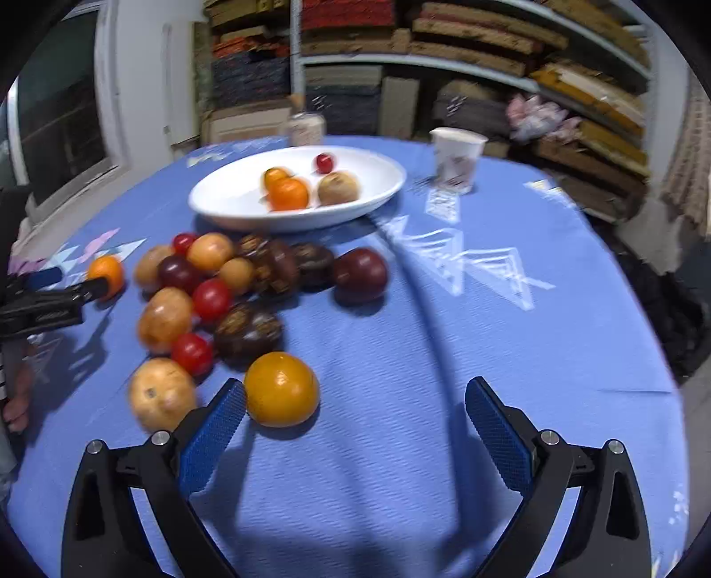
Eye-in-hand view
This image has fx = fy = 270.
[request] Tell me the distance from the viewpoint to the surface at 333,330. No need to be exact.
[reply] That's 0.17 m.
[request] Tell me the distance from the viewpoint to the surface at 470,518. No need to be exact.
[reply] That's 0.09 m.
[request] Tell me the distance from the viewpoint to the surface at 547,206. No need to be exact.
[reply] That's 0.34 m.
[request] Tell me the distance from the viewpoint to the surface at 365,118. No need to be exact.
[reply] That's 1.14 m.
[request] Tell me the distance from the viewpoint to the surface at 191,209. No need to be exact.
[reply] That's 0.31 m.
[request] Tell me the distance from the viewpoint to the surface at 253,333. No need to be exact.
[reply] That's 0.15 m.
